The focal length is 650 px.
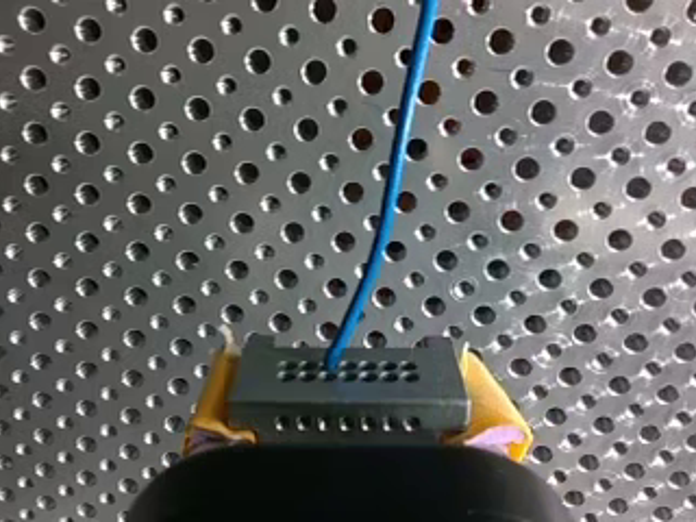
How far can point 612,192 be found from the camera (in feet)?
0.79

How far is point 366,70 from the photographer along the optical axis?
22.9cm

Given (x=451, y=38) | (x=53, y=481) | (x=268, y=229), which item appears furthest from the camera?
(x=53, y=481)

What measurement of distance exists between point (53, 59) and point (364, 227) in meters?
0.13

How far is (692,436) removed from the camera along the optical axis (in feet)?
0.92

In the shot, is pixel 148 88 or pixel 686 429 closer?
pixel 148 88

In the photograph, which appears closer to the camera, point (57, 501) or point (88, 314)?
point (88, 314)

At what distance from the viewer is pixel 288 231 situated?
25.7 cm

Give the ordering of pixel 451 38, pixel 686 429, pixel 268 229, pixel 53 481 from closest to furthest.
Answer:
pixel 451 38
pixel 268 229
pixel 686 429
pixel 53 481

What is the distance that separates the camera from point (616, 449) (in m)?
0.28

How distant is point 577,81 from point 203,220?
14.5cm

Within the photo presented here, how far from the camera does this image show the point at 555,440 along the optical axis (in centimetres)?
28.1

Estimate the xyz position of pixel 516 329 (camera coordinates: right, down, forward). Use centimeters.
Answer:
(6.7, 2.7, 26.2)

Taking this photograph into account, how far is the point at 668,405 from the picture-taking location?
0.888 ft

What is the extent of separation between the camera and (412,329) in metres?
0.27

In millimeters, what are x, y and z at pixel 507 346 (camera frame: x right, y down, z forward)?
(65, 35, 267)

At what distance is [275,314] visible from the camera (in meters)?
0.27

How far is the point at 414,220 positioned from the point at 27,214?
0.497 feet

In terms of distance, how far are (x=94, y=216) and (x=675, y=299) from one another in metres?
0.23

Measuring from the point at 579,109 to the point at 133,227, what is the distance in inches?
6.72

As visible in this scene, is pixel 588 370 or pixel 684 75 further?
pixel 588 370

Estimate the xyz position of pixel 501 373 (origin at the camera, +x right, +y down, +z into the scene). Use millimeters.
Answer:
(63, 46, 270)

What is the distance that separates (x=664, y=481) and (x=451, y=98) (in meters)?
0.19
